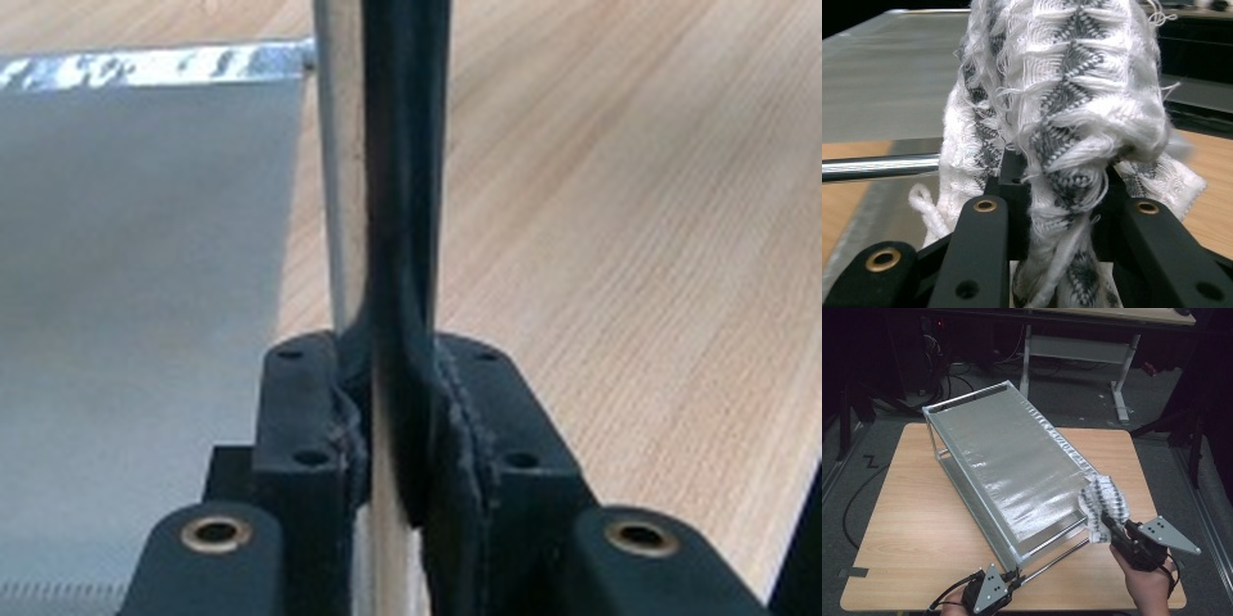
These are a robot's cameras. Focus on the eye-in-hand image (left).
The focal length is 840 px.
Operator: How far is the spot at x=552, y=374 from the upright metal post at x=358, y=183? A rough figure will do.
Robot: ~6 in
Operator: How far is the spot at x=559, y=110 from the spot at x=334, y=164? A rough figure will do.
Robot: ~10 in
Operator: How far is the spot at x=447, y=536 from the spot at x=681, y=121? A rough figure will do.
Robot: ~10 in
Operator: How far off is the upright metal post at x=358, y=183 from whoever took this picture? A rough figure will do.
Robot: ~3 in
Operator: Which of the two, the spot at x=559, y=110 or the spot at x=506, y=482, is further from the camera?
Robot: The spot at x=559, y=110
Operator: How far does the spot at x=552, y=374 lie from the point of view of this shot? A rough figure will do.
Robot: ~9 in
Operator: Looking at this photo, what's the depth of the spot at x=334, y=459? A rough figure will do.
Robot: ~3 in
Operator: Less than 20 in between the lens and the spot at x=681, y=121? Write 1 for yes and 0 for no.
Robot: 1
